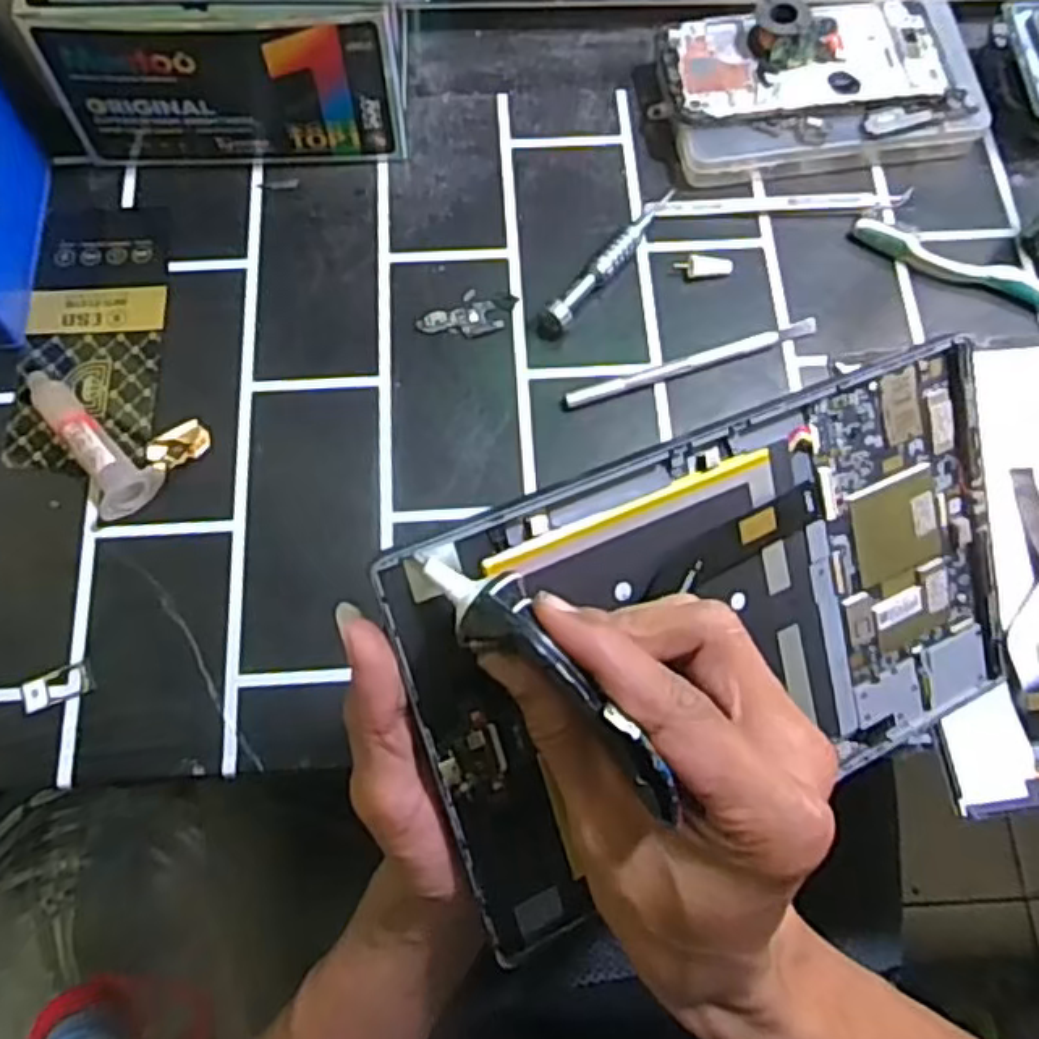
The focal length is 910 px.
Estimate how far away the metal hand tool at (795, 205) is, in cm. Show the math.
Edge pixels: (645, 210), (910, 198)
Actual span across the line of sight ~ 14.7 cm
Span in the image = sqrt((910 - 645)**2 + (210 - 198)**2) = 265 px
Distance = focal length * actual span / span in the image = 910 * 14.7 / 265 = 50.5 cm
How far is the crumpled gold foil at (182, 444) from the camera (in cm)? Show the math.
Edge pixels: (147, 463), (209, 430)
Actual span across the line of sight ~ 3.5 cm
Span in the image = sqrt((209 - 147)**2 + (463 - 430)**2) = 70 px
Distance = focal length * actual span / span in the image = 910 * 3.5 / 70 = 45.5 cm
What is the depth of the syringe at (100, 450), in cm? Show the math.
Edge pixels: (26, 378), (157, 494)
Actual span across the line of sight ~ 8.4 cm
Span in the image = sqrt((157 - 26)**2 + (494 - 378)**2) = 175 px
Distance = focal length * actual span / span in the image = 910 * 8.4 / 175 = 43.7 cm
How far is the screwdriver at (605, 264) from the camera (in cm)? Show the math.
Edge pixels: (673, 189), (539, 336)
Actual span across the line of sight ~ 10.6 cm
Span in the image = sqrt((673 - 539)**2 + (336 - 189)**2) = 199 px
Distance = focal length * actual span / span in the image = 910 * 10.6 / 199 = 48.5 cm
